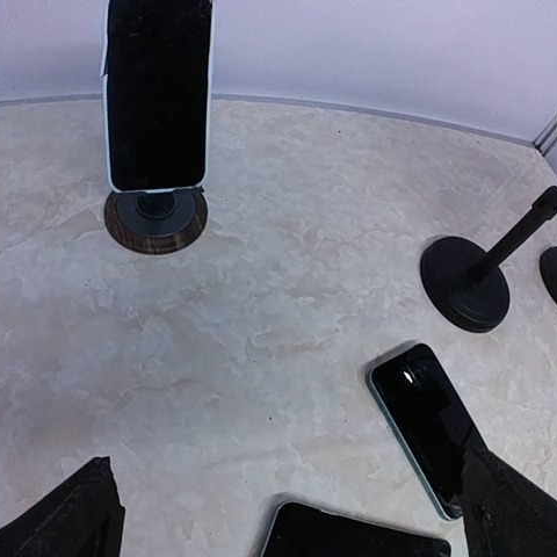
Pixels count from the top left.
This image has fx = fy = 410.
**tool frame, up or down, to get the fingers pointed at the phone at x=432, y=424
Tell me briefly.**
The gripper should go down.

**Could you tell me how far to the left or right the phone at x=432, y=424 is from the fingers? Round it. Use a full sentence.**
The side-to-side move that centers the gripper on the phone at x=432, y=424 is 12 cm to the right.

